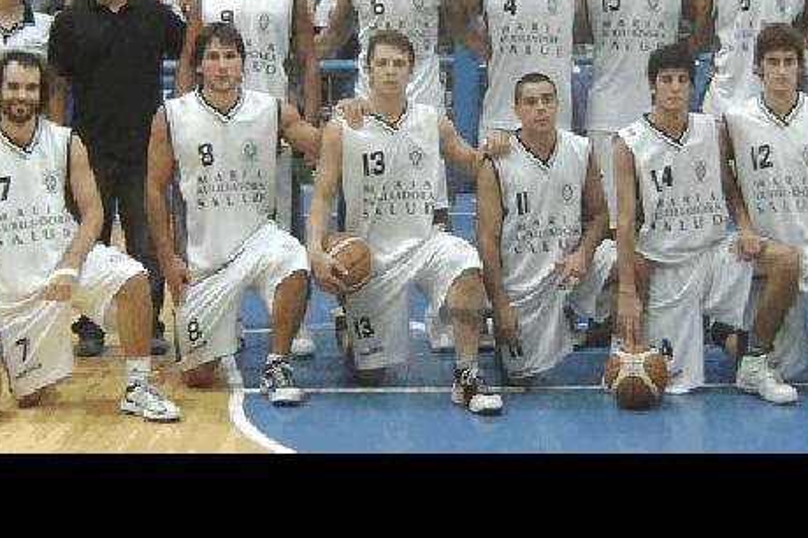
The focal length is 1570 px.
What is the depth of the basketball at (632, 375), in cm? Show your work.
Edges: (603, 378), (668, 378)
True size: about 26.3 cm
Apparent size = 668 - 603 = 65 px
Depth = focal length * true size / apparent size = 1570 * 26.3 / 65 = 635.2 cm
